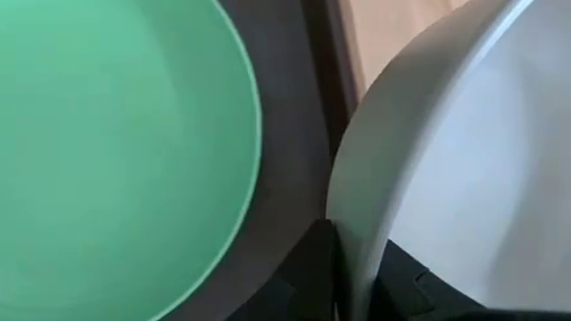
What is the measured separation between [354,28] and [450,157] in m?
0.177

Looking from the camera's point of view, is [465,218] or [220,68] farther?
[220,68]

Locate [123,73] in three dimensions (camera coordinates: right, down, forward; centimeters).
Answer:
(-10.1, -5.4, 26.7)

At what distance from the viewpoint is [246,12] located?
28.1 cm

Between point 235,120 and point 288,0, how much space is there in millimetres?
98

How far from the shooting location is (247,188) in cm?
23.0

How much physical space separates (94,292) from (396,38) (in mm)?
249

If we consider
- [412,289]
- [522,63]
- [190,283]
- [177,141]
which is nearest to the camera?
[412,289]

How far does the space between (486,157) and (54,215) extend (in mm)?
241

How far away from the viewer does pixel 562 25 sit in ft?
0.390

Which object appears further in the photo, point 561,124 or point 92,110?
point 92,110

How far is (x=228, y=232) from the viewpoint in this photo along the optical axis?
228 millimetres

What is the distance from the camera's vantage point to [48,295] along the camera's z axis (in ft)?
0.811

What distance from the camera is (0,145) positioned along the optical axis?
0.260 meters

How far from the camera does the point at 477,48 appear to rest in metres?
0.068

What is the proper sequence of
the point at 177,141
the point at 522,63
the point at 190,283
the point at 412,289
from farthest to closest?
the point at 177,141
the point at 190,283
the point at 522,63
the point at 412,289

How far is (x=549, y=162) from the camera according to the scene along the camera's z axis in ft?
0.471

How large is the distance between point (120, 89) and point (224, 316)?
6.15 inches

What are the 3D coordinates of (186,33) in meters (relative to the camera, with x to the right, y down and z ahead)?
(-0.060, -0.077, 0.258)

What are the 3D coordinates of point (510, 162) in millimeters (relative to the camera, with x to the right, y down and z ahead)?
(76, 1, 141)

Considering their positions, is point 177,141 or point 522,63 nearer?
point 522,63

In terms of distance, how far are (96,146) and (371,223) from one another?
0.231 metres

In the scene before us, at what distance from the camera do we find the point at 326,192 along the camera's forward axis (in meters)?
0.275
